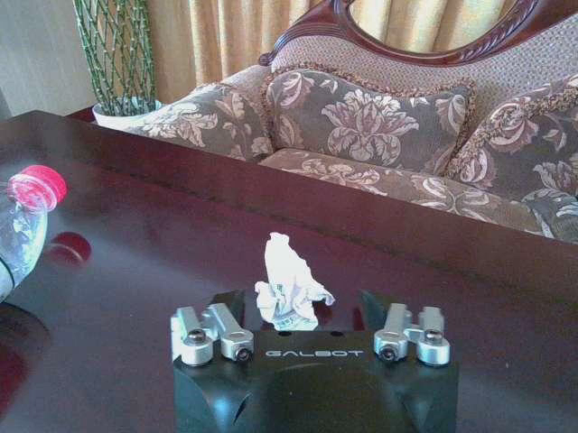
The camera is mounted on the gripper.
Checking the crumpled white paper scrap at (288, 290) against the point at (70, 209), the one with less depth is the crumpled white paper scrap at (288, 290).
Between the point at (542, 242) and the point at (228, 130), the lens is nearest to the point at (542, 242).
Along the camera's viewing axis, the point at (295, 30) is 139.2 centimetres out.
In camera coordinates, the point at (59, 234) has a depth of 27.5 centimetres.
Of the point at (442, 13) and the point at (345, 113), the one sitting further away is the point at (442, 13).
